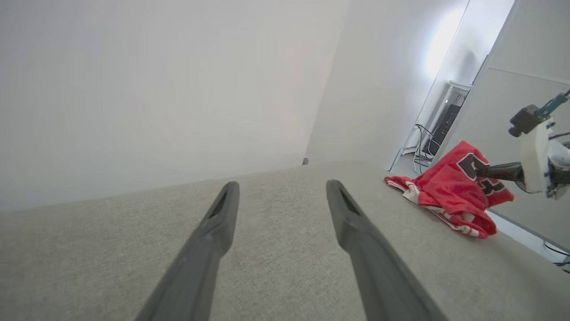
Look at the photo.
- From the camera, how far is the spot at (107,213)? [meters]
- That's 0.210 m.
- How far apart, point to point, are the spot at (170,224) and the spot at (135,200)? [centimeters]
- Around 5.6 cm, point to point.
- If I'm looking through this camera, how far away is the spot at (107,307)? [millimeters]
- The depth is 135 mm.
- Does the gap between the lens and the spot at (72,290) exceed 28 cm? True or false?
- false
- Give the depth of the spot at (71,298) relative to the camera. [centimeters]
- About 13.5 cm.
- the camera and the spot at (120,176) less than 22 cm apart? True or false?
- false
